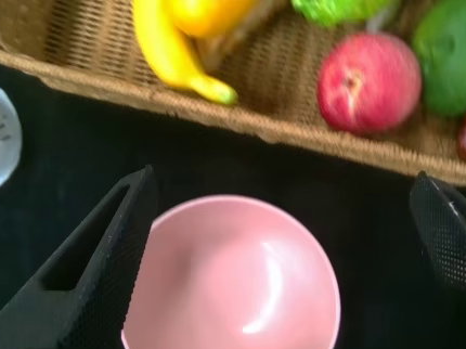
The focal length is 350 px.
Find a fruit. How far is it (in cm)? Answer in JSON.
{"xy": [370, 85], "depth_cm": 22.3}
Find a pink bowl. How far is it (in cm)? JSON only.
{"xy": [232, 321], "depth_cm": 29.1}
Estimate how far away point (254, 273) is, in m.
0.294
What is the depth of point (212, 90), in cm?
23.4
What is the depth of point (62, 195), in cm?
30.3
